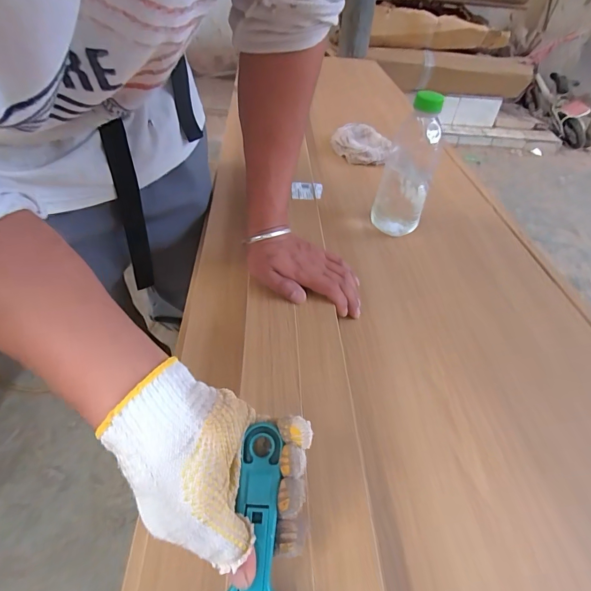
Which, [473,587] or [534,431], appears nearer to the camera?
[473,587]

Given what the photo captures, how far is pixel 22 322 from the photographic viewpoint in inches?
10.21

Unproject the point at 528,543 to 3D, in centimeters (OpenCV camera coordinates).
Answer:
(20.5, 21.7, 32.6)

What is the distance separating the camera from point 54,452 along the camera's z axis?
93.3 cm

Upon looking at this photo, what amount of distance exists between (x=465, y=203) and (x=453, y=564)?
633 millimetres

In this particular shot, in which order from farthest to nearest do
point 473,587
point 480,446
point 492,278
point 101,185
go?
point 492,278, point 101,185, point 480,446, point 473,587

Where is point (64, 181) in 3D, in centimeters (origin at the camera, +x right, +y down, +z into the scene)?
(-29.2, -14.4, 48.0)

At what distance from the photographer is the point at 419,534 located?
32.7 cm

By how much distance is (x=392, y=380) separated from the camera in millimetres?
437

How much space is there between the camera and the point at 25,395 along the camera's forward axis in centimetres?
106.8

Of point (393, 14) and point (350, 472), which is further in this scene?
point (393, 14)

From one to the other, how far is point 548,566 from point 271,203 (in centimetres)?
44.9

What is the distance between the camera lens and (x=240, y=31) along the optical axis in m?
0.374

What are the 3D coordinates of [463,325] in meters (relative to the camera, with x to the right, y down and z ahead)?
(0.228, 0.041, 0.508)

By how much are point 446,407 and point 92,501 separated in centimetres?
86.0

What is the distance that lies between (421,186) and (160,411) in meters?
0.518

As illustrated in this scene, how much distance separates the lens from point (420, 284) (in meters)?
0.569

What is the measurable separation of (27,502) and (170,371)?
909 millimetres

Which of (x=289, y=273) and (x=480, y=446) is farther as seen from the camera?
(x=289, y=273)

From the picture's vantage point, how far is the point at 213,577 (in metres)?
0.297

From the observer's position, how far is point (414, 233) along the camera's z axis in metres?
0.662

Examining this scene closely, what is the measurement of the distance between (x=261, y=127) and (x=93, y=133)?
0.222 m

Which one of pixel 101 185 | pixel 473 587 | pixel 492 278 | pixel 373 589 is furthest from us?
pixel 492 278
